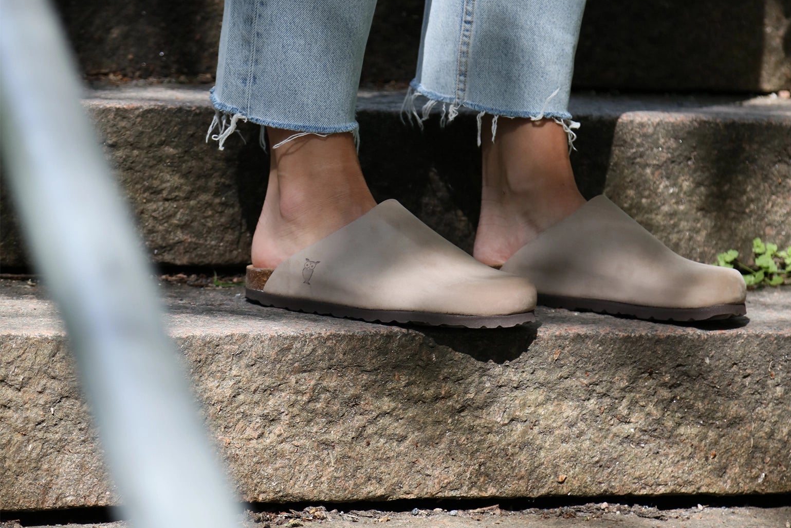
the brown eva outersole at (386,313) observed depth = 1.43 m.
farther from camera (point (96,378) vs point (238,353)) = Point (238,353).
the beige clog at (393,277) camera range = 1.43 m.
